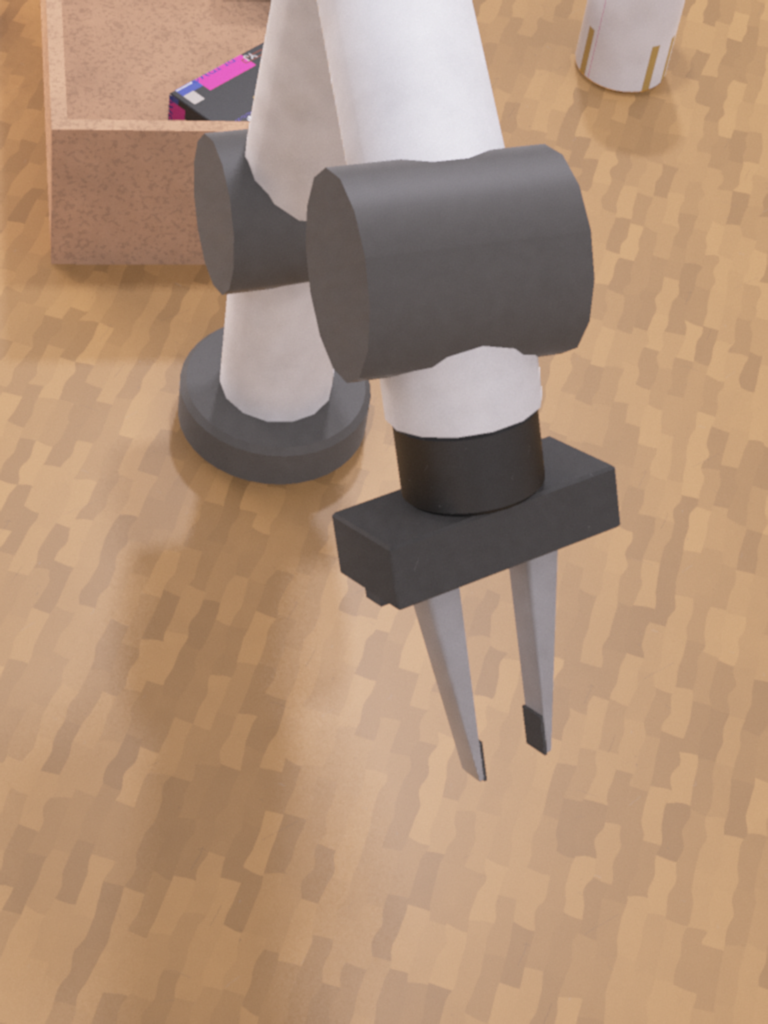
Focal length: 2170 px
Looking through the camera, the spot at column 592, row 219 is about 1.6 metres away.
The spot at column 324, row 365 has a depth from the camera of 1.4 metres.
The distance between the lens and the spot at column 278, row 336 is 1.3 metres.
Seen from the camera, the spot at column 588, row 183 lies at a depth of 1.6 metres.
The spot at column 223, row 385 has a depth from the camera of 1.4 metres.
